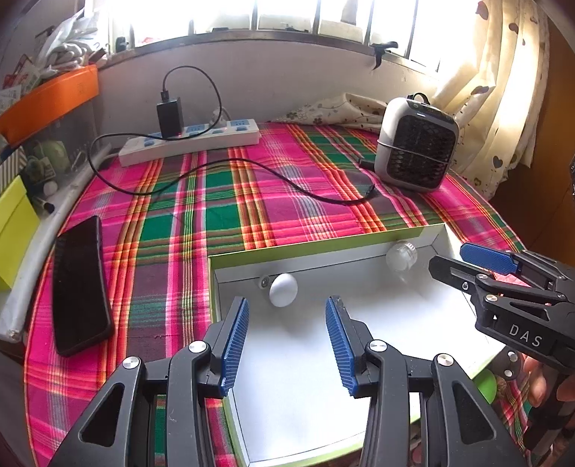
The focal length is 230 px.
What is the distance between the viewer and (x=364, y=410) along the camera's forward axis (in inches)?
4.57

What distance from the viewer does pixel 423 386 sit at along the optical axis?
0.192 ft

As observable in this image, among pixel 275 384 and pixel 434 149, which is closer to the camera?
pixel 275 384

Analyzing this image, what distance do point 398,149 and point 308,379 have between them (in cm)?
28.6

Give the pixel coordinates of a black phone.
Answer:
(80, 284)

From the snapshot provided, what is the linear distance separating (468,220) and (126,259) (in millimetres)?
459

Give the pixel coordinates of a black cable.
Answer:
(286,179)

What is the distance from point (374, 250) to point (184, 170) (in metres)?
0.28

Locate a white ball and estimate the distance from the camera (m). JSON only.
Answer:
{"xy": [283, 289], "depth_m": 0.160}

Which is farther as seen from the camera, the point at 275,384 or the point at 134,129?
the point at 134,129

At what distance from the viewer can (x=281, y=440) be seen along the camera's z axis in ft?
0.33

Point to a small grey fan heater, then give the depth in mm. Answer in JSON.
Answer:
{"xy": [415, 146], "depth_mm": 264}

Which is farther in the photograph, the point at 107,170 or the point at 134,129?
the point at 134,129

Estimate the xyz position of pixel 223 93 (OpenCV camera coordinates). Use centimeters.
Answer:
(-13.9, -30.8, 42.7)

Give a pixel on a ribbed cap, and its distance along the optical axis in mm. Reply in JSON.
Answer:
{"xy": [400, 254], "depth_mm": 187}

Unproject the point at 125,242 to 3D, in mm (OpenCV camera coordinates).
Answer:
(-171, 8, 202)

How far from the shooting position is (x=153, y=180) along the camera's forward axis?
0.29 meters

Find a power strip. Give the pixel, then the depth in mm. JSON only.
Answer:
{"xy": [188, 141], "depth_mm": 333}

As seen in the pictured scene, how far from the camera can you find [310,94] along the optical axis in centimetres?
47.2

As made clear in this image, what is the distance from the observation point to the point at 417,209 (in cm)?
28.0

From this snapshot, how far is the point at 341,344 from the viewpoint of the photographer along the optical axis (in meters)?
0.08

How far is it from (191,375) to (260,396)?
0.286 feet

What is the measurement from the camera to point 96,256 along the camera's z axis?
0.17 metres
